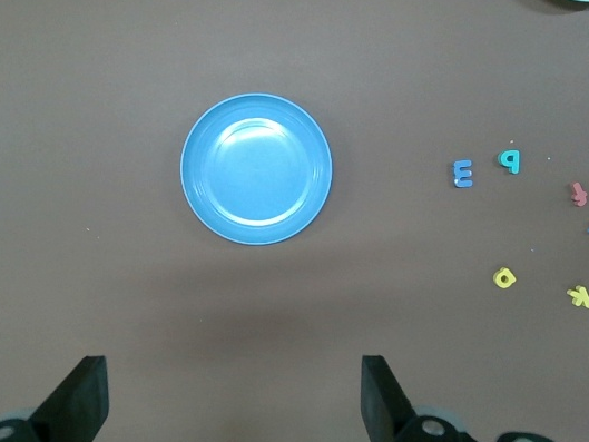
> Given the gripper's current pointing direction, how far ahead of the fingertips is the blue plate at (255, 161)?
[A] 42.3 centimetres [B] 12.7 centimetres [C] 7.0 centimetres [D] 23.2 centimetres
A
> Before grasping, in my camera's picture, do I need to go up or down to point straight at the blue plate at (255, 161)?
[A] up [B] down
A
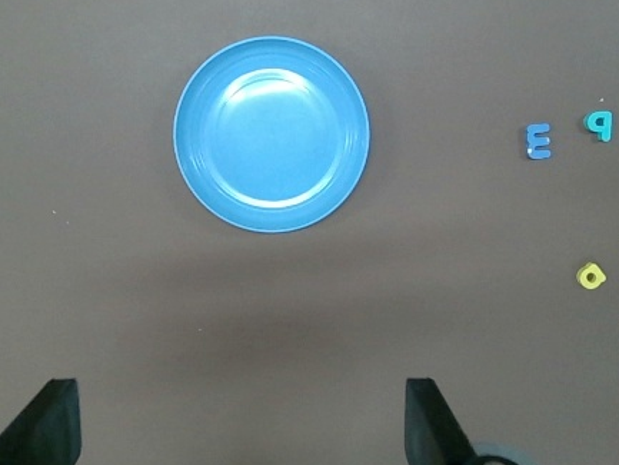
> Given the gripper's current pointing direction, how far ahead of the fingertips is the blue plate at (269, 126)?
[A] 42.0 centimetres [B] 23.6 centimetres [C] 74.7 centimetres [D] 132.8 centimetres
A
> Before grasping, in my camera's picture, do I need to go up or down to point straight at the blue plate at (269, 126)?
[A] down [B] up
B
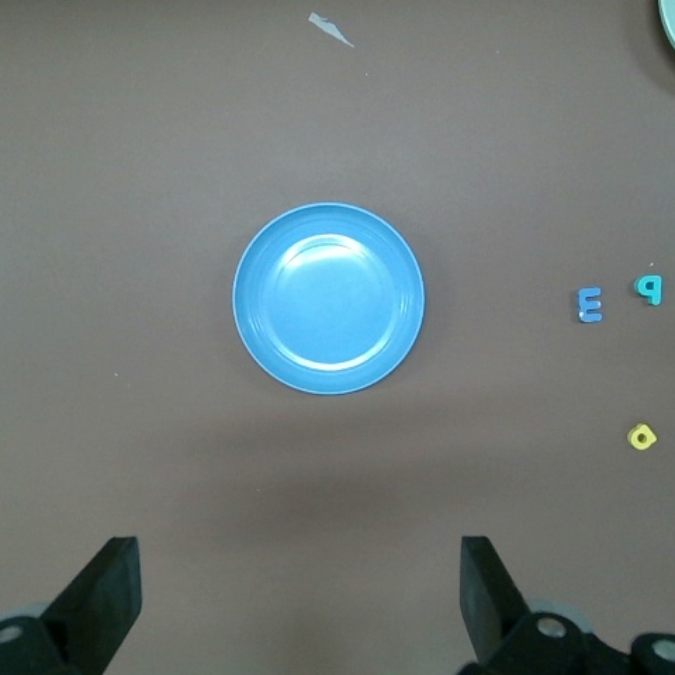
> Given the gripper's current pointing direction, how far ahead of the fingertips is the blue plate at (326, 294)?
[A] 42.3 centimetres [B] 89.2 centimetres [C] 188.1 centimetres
A
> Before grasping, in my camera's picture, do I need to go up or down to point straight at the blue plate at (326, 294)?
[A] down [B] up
B
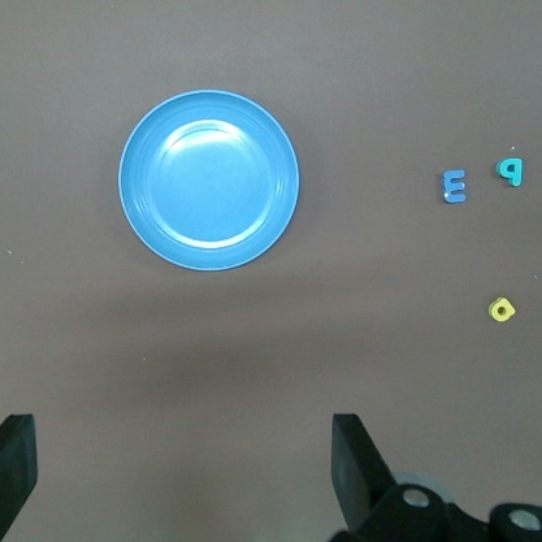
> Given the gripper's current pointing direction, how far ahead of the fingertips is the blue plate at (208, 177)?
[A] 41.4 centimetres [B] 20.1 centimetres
A
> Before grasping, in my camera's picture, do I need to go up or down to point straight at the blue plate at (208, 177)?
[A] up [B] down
A
